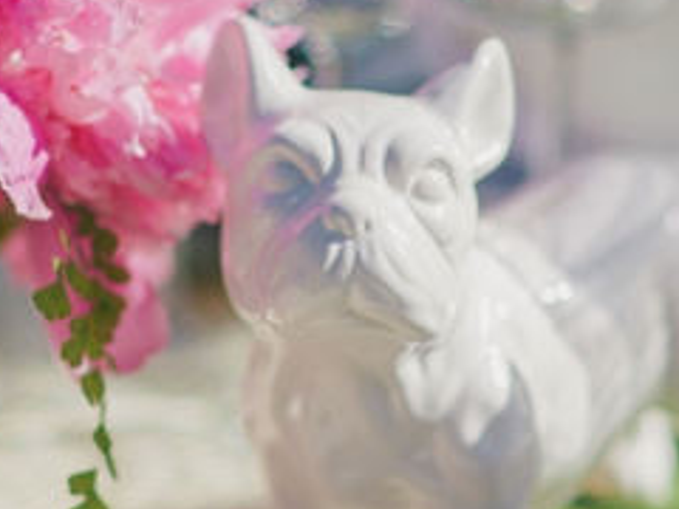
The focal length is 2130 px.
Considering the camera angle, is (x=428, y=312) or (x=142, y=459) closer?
(x=428, y=312)

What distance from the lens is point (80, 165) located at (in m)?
0.80

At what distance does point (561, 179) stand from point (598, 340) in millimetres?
94

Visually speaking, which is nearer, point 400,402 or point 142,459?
point 400,402

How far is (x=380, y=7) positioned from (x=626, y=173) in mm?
312

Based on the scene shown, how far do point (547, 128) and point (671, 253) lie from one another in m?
0.33

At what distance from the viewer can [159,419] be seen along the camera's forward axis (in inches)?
42.4

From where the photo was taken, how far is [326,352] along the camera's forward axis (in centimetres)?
79

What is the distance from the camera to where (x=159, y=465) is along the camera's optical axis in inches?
40.6

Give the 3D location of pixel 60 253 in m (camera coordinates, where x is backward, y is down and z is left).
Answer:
(-0.84, 0.00, 0.11)

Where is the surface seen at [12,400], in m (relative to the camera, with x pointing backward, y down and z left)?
(-1.10, 0.07, 0.17)

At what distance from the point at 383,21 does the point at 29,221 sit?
389 millimetres

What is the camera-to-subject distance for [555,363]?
2.77ft

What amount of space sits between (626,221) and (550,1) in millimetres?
318

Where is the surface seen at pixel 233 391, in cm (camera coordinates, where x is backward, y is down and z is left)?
(-111, 7, 5)

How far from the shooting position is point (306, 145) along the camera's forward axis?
74cm

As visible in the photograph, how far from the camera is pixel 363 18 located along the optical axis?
119 centimetres

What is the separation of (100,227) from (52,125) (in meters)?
0.05

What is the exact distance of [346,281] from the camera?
0.73 m

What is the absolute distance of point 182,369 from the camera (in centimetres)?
113
